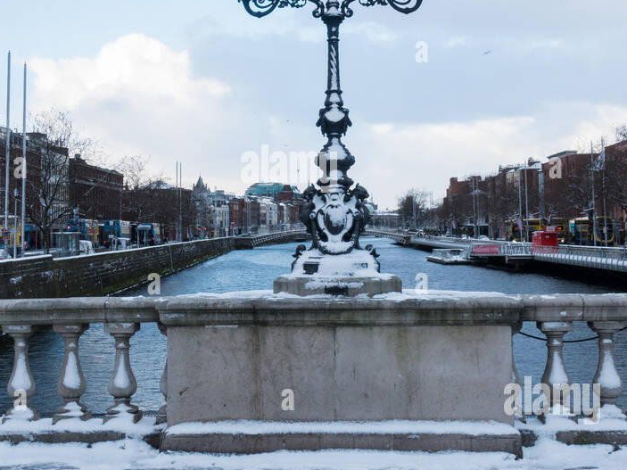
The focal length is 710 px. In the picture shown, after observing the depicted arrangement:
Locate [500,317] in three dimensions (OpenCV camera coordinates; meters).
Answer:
(1.26, 0.55, 4.87)

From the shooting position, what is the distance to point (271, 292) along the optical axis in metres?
5.66

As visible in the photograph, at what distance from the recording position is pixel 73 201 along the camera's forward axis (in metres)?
60.0

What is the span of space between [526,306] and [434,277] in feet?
182

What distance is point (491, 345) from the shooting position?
16.1 feet

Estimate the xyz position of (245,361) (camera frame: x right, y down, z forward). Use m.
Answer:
(-0.47, 0.87, 4.91)

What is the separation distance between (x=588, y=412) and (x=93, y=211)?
78.7 m

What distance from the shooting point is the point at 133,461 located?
470 cm

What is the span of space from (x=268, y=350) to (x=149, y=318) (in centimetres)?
92

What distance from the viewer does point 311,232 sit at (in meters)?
5.98

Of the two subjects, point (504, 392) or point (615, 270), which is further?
point (615, 270)

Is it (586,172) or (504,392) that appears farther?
(586,172)

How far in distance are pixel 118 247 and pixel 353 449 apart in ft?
244

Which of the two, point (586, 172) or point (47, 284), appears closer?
point (47, 284)

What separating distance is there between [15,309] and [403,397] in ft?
9.31

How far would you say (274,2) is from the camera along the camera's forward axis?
6502 millimetres

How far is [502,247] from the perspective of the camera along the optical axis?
75646mm

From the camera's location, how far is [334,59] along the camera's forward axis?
20.2ft

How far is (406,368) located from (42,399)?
13.0m

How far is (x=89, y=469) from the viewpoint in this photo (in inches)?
179

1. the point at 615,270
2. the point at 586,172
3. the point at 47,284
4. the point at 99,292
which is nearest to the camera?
the point at 47,284

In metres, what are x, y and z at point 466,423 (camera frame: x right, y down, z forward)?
(1.03, 1.27, 4.89)

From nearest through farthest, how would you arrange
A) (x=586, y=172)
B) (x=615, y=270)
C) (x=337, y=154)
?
(x=337, y=154), (x=615, y=270), (x=586, y=172)
